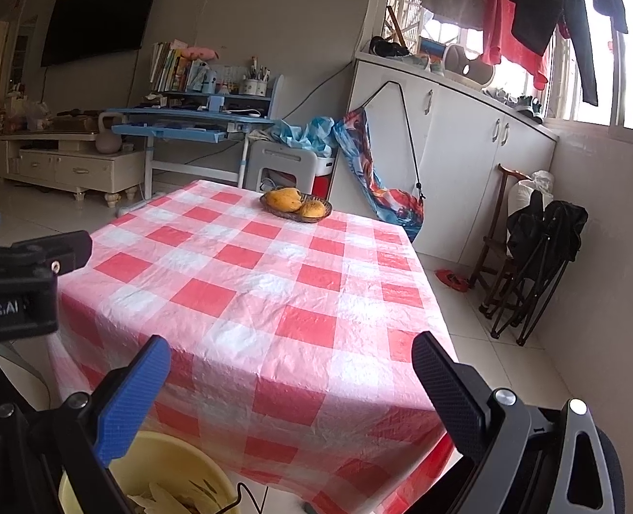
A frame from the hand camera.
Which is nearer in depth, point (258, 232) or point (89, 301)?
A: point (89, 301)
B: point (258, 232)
A: point (89, 301)
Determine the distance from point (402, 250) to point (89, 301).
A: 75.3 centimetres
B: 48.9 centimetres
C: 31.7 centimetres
B: 48.9 centimetres
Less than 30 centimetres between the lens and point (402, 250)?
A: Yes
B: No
B: No
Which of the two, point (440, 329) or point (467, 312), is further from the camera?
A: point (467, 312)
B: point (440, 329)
A: point (467, 312)
